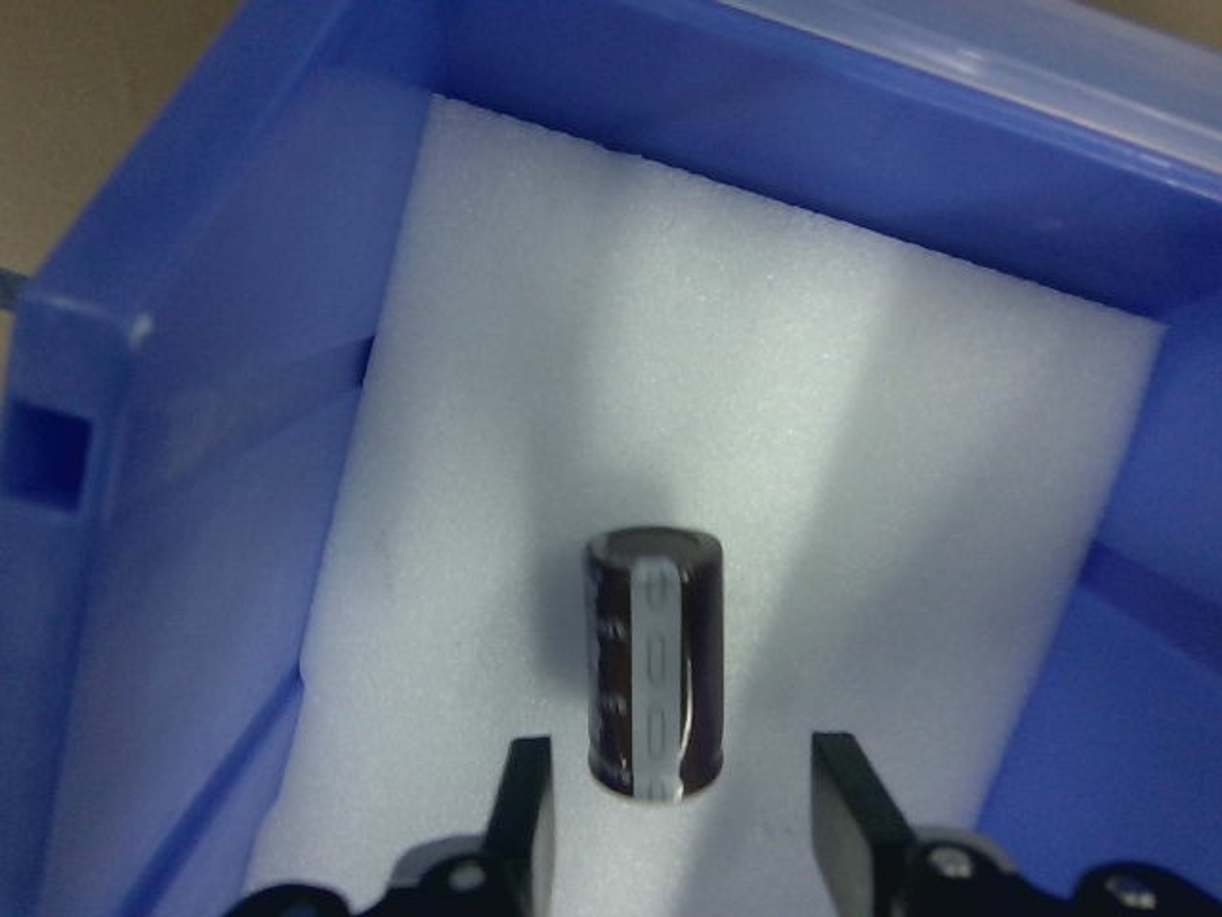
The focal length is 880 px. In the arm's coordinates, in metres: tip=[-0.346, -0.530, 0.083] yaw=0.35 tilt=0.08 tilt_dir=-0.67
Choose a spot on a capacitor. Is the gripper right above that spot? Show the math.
Capacitor: pixel (652, 577)
Going straight down, the gripper lands at: (664, 702)
Offset right in the picture: about -0.002 m
Offset up in the picture: about 0.029 m
Picture right, in the arm's axes = (cos(yaw), sin(yaw)) = (cos(0.35), sin(0.35)) = (0.939, 0.343)
Picture up, in the arm's axes = (-sin(yaw), cos(yaw)) = (-0.343, 0.939)
Move = offset right * picture right + offset up * picture up = -0.002 * (0.939, 0.343) + 0.029 * (-0.343, 0.939) = (-0.012, 0.027) m
New position = tip + move = (-0.346, -0.530) + (-0.012, 0.027) = (-0.358, -0.503) m
Length of the move = sqrt((-0.012)^2 + 0.027^2) = 0.030 m
Lined up (within 0.02 m)? 0.030 >= 0.02, so no
